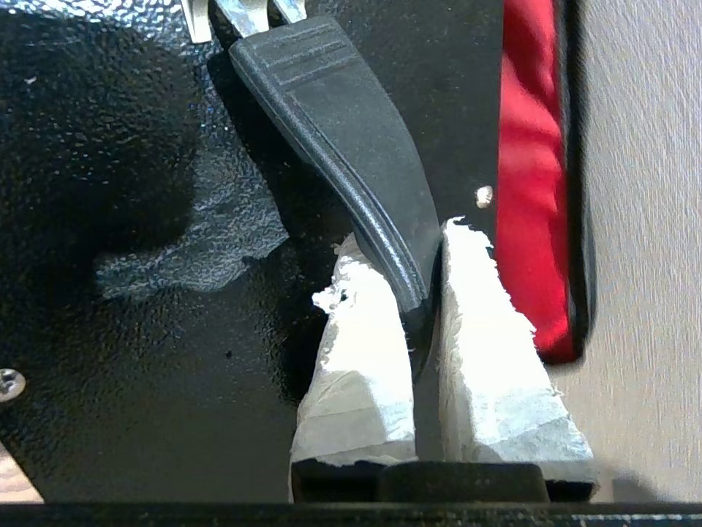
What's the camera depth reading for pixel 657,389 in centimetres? About 24.9cm
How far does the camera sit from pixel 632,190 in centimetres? About 20.4cm
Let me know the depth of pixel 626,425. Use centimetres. About 28.0cm
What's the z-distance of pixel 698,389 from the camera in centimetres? About 22.9cm
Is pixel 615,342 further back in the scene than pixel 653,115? Yes
